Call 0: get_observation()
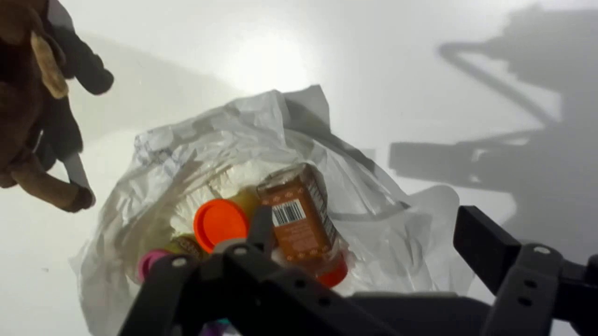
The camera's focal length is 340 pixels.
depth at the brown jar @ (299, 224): 11.1 inches
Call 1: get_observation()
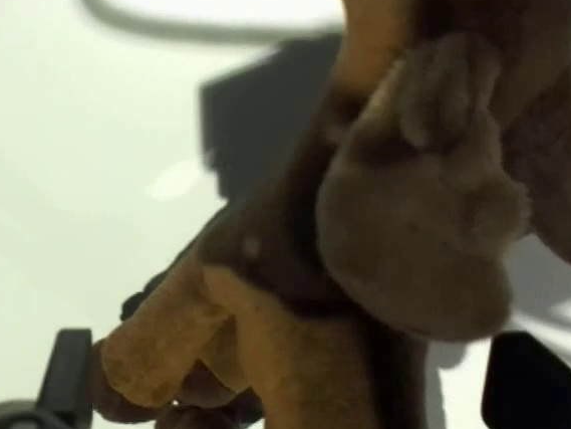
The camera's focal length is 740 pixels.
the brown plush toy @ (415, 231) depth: 5.9 inches
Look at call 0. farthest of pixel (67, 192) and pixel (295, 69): pixel (67, 192)
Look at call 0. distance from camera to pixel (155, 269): 4.1 inches
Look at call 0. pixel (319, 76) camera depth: 11.4 inches
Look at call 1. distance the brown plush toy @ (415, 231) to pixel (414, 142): 0.7 inches
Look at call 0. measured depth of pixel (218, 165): 12.4 inches
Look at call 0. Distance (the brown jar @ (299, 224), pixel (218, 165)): 3.7 inches
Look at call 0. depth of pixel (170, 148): 10.9 inches
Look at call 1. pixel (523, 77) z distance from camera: 6.6 inches
